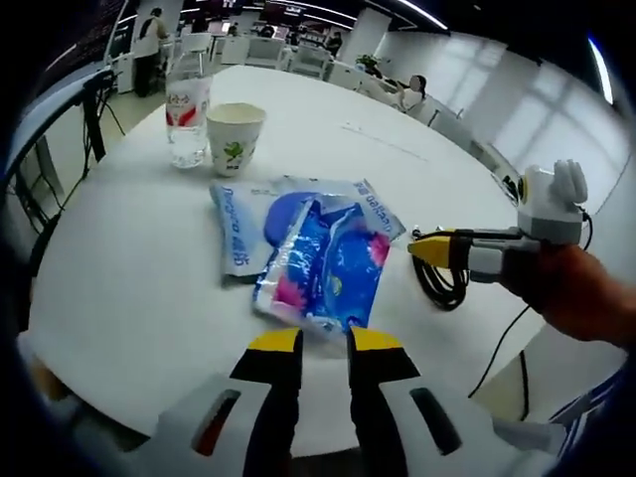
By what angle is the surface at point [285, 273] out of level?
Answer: 17°
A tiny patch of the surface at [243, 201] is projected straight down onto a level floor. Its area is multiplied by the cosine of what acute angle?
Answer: 15°
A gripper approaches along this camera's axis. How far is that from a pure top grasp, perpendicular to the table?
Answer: 41°
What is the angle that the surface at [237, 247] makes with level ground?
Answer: 35°
